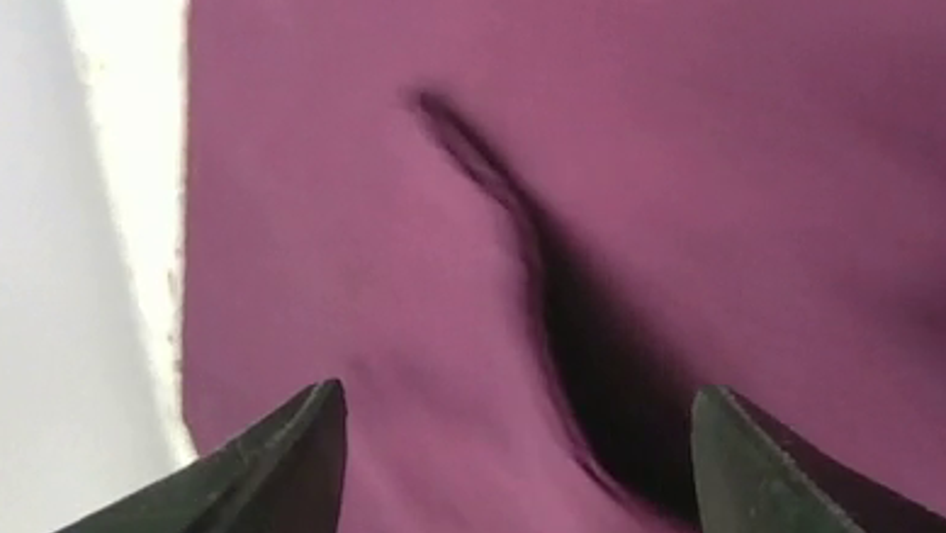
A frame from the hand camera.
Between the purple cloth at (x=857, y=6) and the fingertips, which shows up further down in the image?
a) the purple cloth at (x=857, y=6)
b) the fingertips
b)
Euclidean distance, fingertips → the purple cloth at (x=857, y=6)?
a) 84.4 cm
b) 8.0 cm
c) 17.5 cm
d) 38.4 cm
b)
